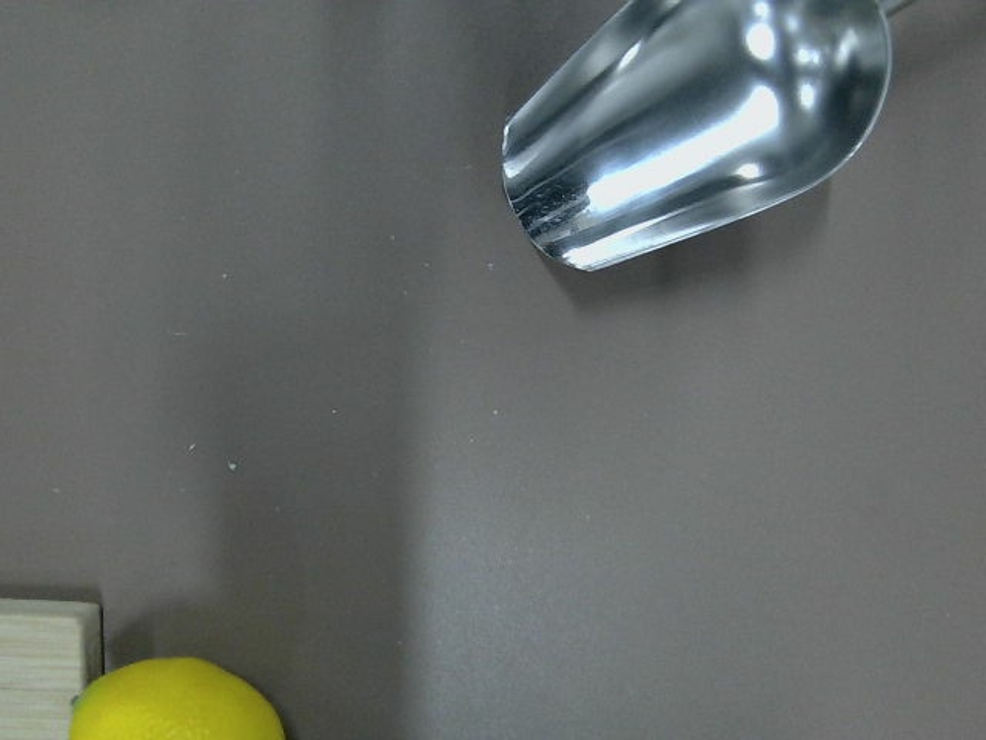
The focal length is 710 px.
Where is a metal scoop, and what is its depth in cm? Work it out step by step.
Pixel: (697, 114)
Endpoints: (505, 175), (890, 35)
Size in the image = sqrt((890 - 505)**2 + (175 - 35)**2) = 410 px
True size ~ 15.0 cm
Distance = focal length * true size / size in the image = 710 * 15.0 / 410 = 26.0 cm
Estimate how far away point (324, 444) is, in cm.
31.6
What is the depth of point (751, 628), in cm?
31.8
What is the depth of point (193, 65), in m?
0.31
